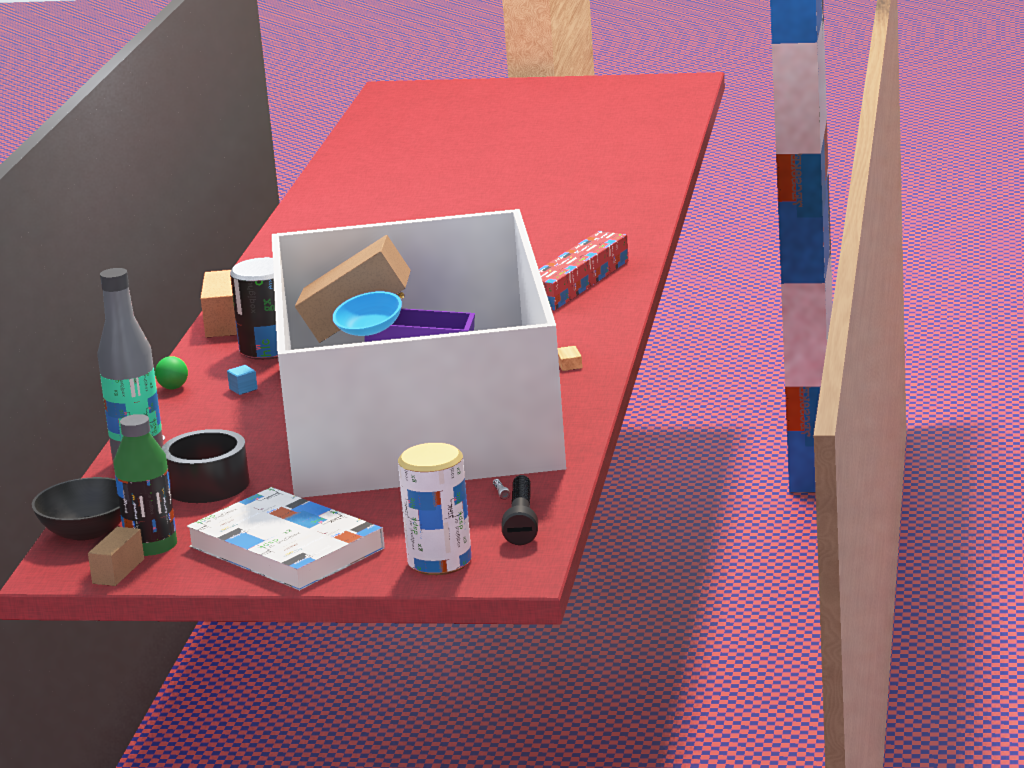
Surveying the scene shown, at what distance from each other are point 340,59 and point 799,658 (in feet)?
11.419

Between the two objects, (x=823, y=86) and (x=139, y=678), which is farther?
(x=823, y=86)

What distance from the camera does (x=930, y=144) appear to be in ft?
19.872

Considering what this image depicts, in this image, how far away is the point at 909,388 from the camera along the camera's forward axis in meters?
4.798

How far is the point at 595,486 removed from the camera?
117.75 inches

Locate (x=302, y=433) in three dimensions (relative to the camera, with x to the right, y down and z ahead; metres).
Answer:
(-0.227, 0.054, 2.987)

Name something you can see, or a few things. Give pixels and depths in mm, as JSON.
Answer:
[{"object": "bolt", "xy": [520, 514], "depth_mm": 2847}]

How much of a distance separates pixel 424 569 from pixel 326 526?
134 mm

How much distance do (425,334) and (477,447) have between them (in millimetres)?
209

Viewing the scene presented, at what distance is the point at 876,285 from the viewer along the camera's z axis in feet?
11.589

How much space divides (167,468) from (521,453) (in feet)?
1.286

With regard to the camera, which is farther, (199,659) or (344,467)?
(199,659)

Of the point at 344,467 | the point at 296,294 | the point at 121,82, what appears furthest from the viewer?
the point at 121,82

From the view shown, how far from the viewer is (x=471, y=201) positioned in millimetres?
3917

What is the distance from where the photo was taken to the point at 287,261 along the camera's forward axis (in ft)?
10.911

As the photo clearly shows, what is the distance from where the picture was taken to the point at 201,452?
3.088 metres

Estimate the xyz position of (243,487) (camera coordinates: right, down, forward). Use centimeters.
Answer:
(-29.6, 11.4, 304.2)

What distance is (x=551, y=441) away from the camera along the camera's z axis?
3019mm
